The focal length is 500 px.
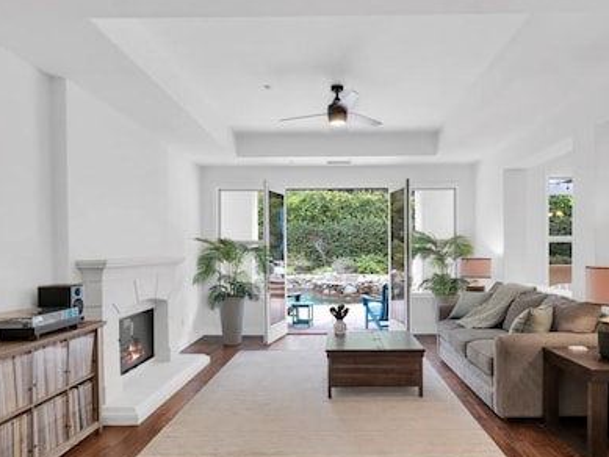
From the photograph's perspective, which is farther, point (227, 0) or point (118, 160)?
point (118, 160)

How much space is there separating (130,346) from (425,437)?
2.93 meters

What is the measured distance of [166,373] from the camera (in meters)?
4.78

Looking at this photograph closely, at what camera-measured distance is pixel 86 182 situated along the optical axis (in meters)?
4.14

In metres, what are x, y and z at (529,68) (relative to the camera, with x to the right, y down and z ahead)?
(1.69, -1.20, 3.70)

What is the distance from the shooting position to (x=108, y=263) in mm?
3960

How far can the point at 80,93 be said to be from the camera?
160 inches

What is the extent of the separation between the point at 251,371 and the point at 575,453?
3.17m

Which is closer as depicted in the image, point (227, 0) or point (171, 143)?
point (227, 0)

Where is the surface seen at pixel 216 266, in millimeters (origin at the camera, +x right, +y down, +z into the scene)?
(-1253, 566, 7297)

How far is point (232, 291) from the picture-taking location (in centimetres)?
687

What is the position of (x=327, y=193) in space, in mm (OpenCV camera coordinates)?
(670, -946, 13734)

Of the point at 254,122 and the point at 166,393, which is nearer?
the point at 166,393

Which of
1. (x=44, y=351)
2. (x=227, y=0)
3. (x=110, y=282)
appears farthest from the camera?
(x=110, y=282)

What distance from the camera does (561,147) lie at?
4.83 metres

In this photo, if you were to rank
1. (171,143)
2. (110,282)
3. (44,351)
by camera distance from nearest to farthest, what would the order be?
(44,351) < (110,282) < (171,143)

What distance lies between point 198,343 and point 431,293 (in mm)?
3390

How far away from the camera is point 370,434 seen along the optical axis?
342 cm

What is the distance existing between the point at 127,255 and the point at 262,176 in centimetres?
307

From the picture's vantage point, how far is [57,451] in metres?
3.14

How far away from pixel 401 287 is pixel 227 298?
7.83ft

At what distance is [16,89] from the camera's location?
347 centimetres

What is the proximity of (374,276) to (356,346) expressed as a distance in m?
8.72
